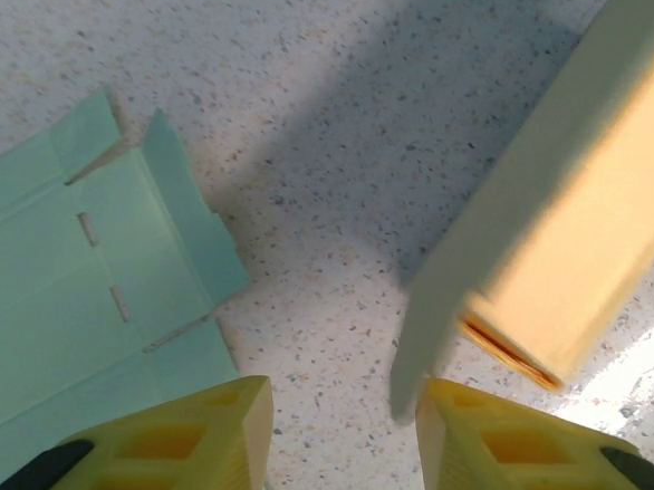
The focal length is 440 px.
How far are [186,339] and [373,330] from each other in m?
0.096

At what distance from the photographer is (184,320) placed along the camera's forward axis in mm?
228

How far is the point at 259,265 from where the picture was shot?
0.735ft

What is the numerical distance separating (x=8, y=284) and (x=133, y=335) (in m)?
0.082

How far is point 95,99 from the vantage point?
9.68 inches

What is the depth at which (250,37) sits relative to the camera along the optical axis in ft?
0.768

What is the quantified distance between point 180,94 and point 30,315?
14.7 cm

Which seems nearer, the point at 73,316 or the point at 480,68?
the point at 480,68

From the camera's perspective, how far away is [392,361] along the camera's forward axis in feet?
0.687

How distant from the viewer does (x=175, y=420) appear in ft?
0.234

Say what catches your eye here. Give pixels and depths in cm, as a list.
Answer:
- flat card sheets [82,296]: 23.8 cm

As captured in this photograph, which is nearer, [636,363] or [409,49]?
[636,363]

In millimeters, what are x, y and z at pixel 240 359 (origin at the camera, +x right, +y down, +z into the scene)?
(-44, 58, 222)

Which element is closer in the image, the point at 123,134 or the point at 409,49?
the point at 409,49

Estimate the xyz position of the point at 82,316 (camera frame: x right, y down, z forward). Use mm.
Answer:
(-132, 39, 237)

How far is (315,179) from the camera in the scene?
223 mm

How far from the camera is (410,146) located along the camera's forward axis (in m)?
0.216

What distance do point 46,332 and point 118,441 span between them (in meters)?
0.214
